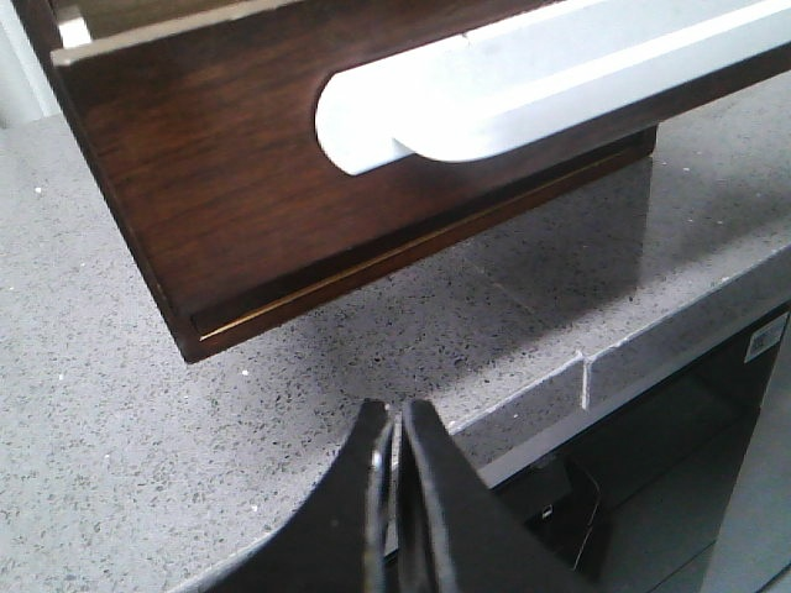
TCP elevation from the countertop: 5.2 inches
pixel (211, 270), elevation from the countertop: 5.0 inches
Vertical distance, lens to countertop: 9.0 inches
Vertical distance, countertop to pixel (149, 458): 0.0 inches
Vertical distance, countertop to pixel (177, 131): 6.7 inches
